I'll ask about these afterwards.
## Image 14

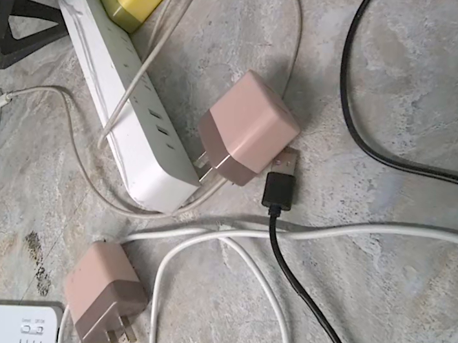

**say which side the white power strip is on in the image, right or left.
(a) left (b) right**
(a)

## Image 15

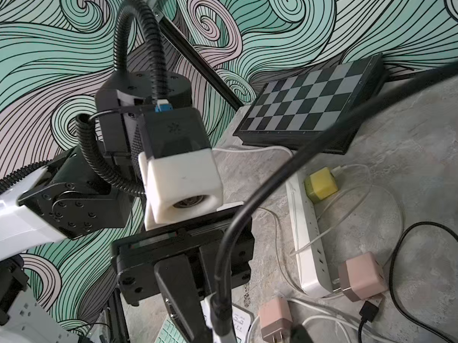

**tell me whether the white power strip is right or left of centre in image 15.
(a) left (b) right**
(b)

